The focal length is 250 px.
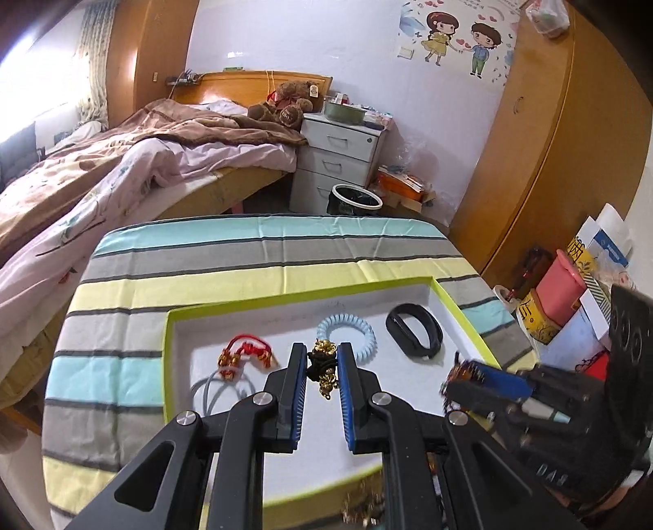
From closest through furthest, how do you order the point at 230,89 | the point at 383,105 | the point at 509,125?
the point at 509,125, the point at 383,105, the point at 230,89

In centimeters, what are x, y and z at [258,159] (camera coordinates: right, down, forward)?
(-26.1, -50.9, 89.5)

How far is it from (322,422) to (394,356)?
95mm

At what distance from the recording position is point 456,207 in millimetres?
1482

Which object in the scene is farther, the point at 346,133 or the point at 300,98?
the point at 300,98

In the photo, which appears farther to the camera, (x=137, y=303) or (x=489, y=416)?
(x=137, y=303)

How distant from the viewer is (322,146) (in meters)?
1.103

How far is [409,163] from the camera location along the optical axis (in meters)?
1.343

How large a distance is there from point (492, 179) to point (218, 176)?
4.016 ft

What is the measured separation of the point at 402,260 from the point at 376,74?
1510mm

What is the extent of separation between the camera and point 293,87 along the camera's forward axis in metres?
1.088

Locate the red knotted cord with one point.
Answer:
(257, 351)

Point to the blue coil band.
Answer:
[347,334]

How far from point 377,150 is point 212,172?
0.803 metres

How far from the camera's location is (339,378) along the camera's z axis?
0.330 ft

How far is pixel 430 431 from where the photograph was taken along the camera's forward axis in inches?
2.59

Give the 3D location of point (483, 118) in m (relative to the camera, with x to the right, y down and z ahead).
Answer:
(0.985, -1.033, 1.053)

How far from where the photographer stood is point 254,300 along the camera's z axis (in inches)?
8.06

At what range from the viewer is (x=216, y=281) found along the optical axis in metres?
0.249
